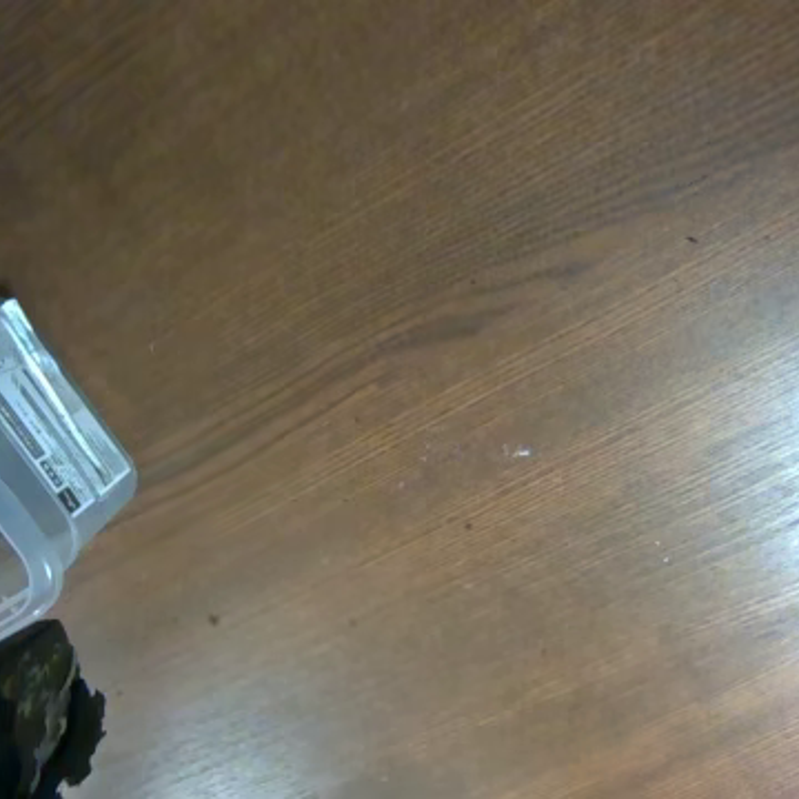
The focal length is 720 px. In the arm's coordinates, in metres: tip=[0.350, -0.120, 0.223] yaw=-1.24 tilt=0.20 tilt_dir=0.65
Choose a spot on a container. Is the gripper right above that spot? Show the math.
Container: pixel (49, 480)
Where the gripper would land: (455, 350)
Gap right in the picture ≈ -0.155 m
Gap up in the picture ≈ -0.041 m
Picture right, in the arm's axes = (cos(yaw), sin(yaw)) = (cos(-1.24), sin(-1.24)) = (0.325, -0.946)
Picture up, in the arm's axes = (-sin(yaw), cos(yaw)) = (0.946, 0.325)
Move = gap right * picture right + gap up * picture up = -0.155 * (0.325, -0.946) + (-0.041) * (0.946, 0.325) = (-0.089, 0.133) m
Target = tip + move = (0.350, -0.120) + (-0.089, 0.133) = (0.261, 0.013) m
Distance to move = sqrt((-0.089)^2 + 0.133^2) = 0.160 m
Lined up (within 0.02 m)? 0.160 >= 0.02, so no
